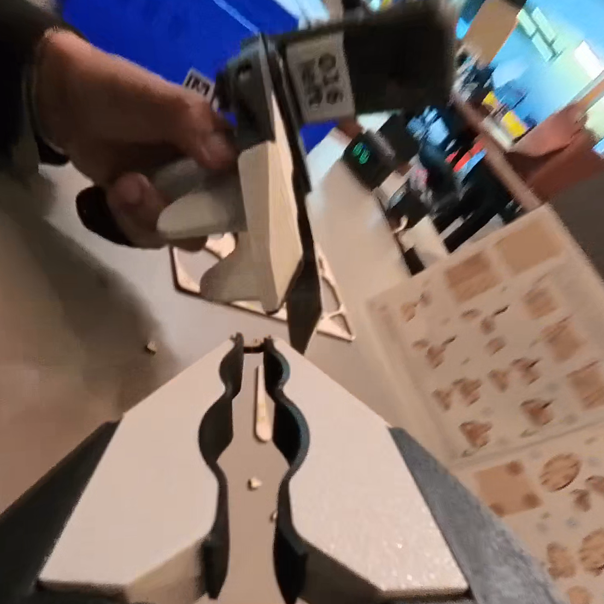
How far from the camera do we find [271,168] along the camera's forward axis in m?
0.171

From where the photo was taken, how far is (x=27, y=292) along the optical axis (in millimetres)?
227

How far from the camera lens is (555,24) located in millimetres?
5876

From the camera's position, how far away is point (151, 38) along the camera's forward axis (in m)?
0.437

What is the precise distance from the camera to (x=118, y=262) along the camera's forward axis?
11.32 inches

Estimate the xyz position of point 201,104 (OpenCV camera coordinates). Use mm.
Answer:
(-47, -87, 217)

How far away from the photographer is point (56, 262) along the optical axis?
254mm

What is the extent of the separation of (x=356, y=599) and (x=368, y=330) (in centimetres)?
40.0

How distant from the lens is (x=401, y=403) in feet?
1.344

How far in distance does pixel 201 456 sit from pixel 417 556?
0.138 ft

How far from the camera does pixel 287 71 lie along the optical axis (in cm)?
26.0

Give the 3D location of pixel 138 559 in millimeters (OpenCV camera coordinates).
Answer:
(-25, 39, 59)

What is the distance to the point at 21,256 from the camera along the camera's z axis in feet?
0.786

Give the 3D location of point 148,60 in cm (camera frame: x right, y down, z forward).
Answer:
(-14.8, -22.1, 45.0)
